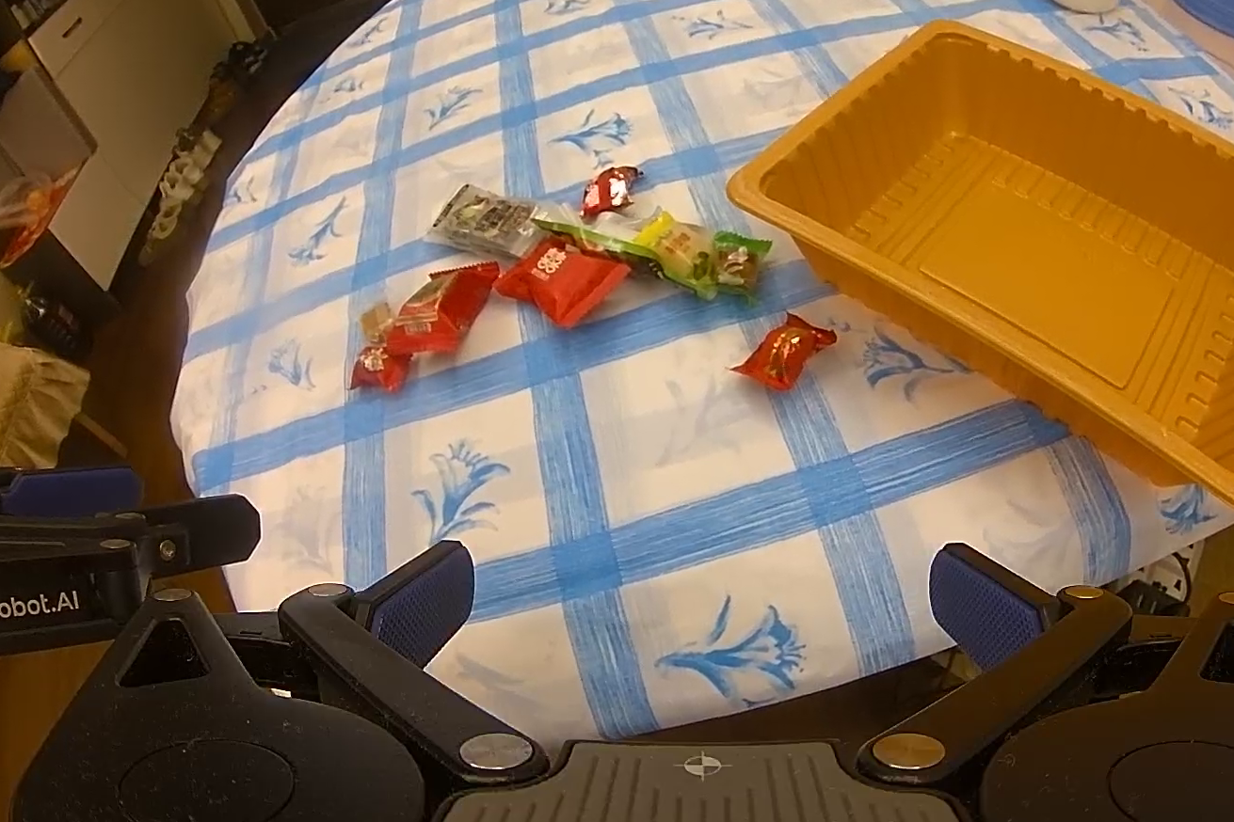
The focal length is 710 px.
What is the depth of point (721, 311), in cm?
36.1
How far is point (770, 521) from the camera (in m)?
0.295
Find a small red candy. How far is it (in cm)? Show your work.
Position in the image: (778, 359)
Opposite edges: (757, 381), (815, 326)
Apparent size = √((815 − 757)² + (381 − 326)²) = 80 px
Actual size ≈ 3.7 cm
Depth = focal length × actual size ÷ apparent size = 710 × 3.7 ÷ 80 = 32.8 cm
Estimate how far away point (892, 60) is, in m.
0.364
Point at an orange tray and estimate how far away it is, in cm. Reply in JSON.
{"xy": [1118, 266], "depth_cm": 33.8}
